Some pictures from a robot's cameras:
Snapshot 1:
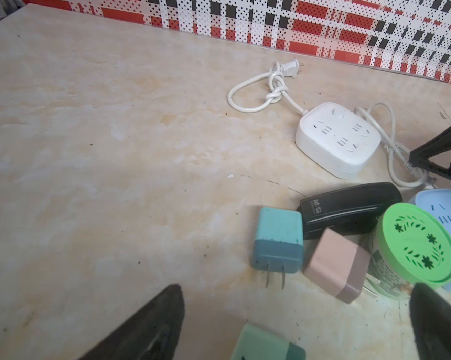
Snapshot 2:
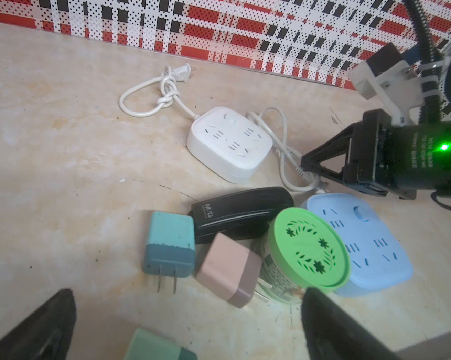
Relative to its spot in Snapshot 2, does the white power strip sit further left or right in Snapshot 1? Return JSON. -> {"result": "right"}
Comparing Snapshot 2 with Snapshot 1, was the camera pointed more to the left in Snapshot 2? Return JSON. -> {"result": "no"}
